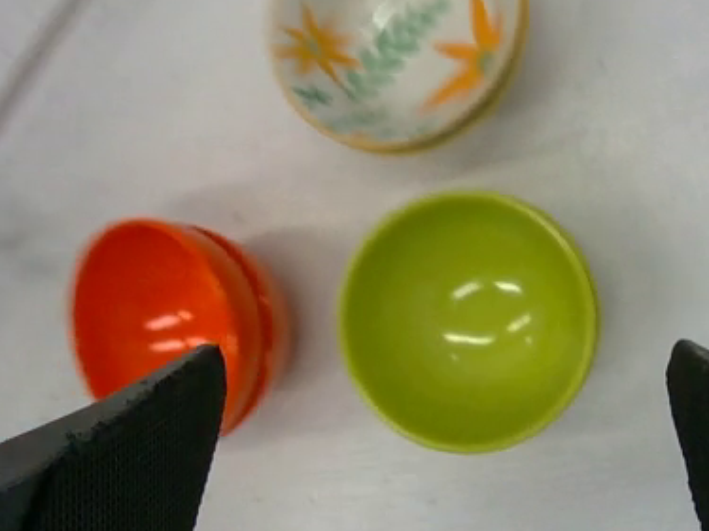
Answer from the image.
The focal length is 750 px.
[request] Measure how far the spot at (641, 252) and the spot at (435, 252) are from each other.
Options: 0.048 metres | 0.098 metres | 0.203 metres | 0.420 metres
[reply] 0.098 metres
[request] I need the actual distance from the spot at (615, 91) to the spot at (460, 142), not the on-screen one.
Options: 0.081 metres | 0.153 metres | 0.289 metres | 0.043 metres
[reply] 0.081 metres
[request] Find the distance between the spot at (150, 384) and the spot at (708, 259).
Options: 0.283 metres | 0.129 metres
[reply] 0.283 metres
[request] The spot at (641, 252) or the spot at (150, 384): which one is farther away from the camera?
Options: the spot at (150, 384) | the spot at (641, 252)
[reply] the spot at (641, 252)
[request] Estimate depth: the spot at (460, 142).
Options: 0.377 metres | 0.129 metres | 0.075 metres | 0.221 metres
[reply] 0.377 metres
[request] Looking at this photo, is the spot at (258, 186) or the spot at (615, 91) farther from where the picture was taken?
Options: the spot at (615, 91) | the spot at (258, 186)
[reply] the spot at (258, 186)
